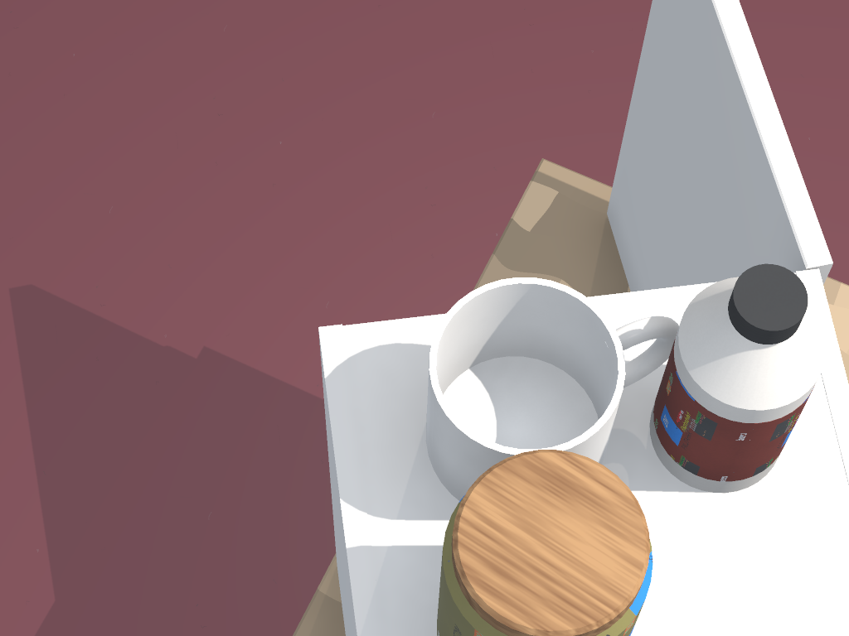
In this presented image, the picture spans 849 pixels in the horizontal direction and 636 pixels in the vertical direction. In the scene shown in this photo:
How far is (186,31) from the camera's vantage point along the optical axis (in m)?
2.214

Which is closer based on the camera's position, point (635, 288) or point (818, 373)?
point (818, 373)

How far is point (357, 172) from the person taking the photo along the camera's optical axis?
2136 mm

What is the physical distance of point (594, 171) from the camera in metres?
2.142

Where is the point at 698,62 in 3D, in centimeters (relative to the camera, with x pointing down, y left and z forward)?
(-14.0, -15.0, 104.1)

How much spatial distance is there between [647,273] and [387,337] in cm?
38.9

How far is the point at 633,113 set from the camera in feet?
3.965

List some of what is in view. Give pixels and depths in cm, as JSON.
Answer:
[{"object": "bottle", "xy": [737, 379], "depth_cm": 78.0}, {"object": "mug", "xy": [529, 376], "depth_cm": 89.4}]

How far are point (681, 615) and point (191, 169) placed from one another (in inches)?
54.02

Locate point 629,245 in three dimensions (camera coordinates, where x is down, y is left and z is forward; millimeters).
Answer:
(-49, -139, 1292)

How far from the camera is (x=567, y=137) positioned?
7.086ft

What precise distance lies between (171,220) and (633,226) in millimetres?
934

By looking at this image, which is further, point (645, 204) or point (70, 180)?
point (70, 180)

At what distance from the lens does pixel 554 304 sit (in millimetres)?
842

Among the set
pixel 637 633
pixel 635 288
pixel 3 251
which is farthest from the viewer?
pixel 3 251

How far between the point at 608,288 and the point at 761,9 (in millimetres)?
1018

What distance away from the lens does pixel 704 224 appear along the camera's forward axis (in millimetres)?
1094

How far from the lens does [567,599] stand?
0.720 m
